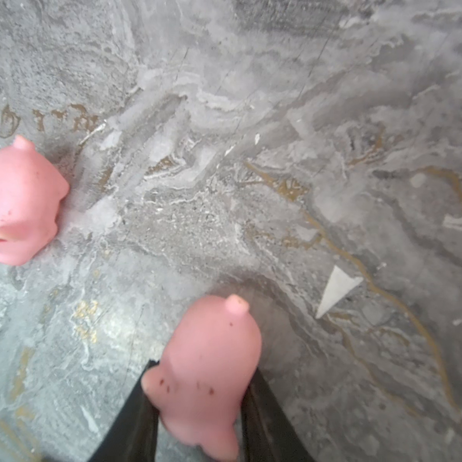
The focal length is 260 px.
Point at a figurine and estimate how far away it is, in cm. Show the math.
Position in the image: (196, 385)
Edges: (159, 362), (249, 382)
Span in the image = sqrt((249 - 159)^2 + (382 - 362)^2) = 92 px
True span: about 2.7 cm
Depth = focal length * true span / span in the image = 260 * 2.7 / 92 = 7.6 cm
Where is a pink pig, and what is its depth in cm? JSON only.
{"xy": [8, 215], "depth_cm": 10.0}
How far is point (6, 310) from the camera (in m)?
0.123
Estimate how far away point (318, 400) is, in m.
0.092
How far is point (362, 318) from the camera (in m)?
0.092
